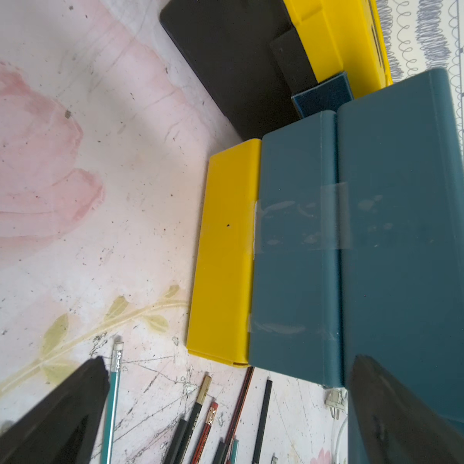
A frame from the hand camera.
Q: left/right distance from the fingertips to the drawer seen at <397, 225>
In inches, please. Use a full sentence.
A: The side offset from the fingertips to the drawer seen at <397, 225> works out to 4.3 in right.
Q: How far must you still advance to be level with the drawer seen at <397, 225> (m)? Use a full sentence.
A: The along-axis distance from the fingertips to the drawer seen at <397, 225> works out to 0.087 m.
